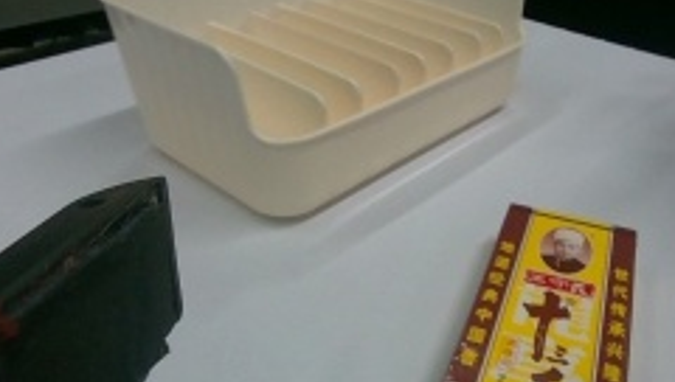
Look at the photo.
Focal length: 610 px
> Of the spot at pixel (x=262, y=189) and the spot at pixel (x=175, y=380), which has the smaller depth?
The spot at pixel (x=175, y=380).
> Of the spot at pixel (x=381, y=35) and the spot at pixel (x=153, y=223), which has the smaller depth?
The spot at pixel (x=153, y=223).
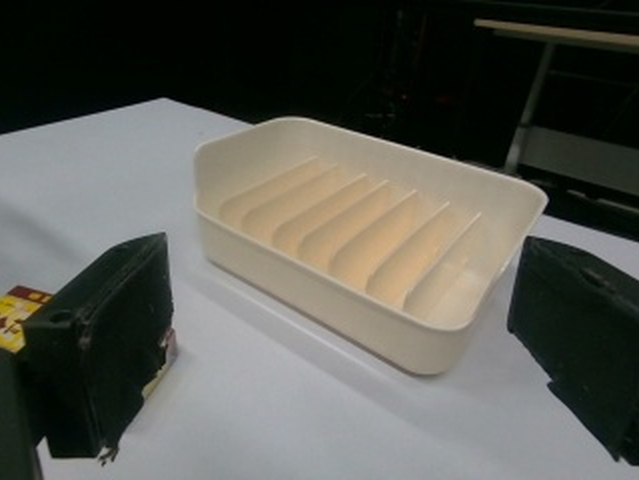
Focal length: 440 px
> Of the spot at pixel (x=614, y=209) and the spot at pixel (x=638, y=123), which has the smaller depth?
The spot at pixel (x=638, y=123).
> Of the spot at pixel (x=120, y=213) and the spot at pixel (x=492, y=411), which has the smaller depth?
The spot at pixel (x=492, y=411).
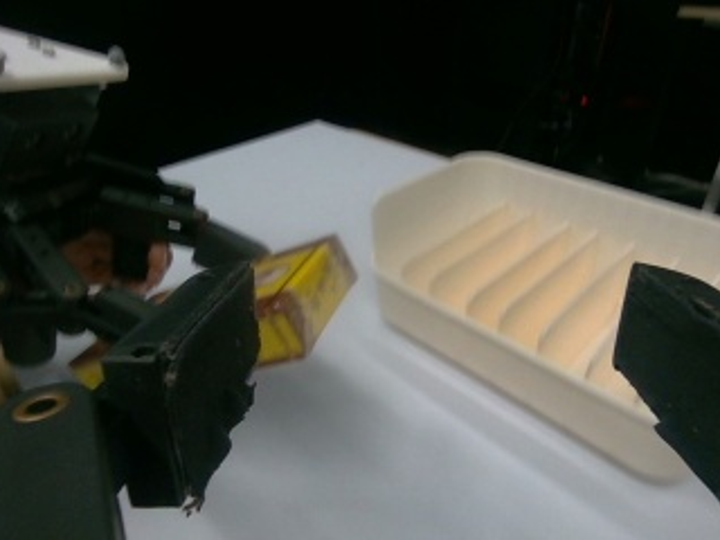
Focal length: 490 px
> Of the spot at pixel (x=689, y=327) and the spot at pixel (x=84, y=379), which has the smaller depth?
The spot at pixel (x=689, y=327).
> Of the spot at pixel (x=295, y=311) and the spot at pixel (x=338, y=291), which has the smaller depth?
The spot at pixel (x=295, y=311).
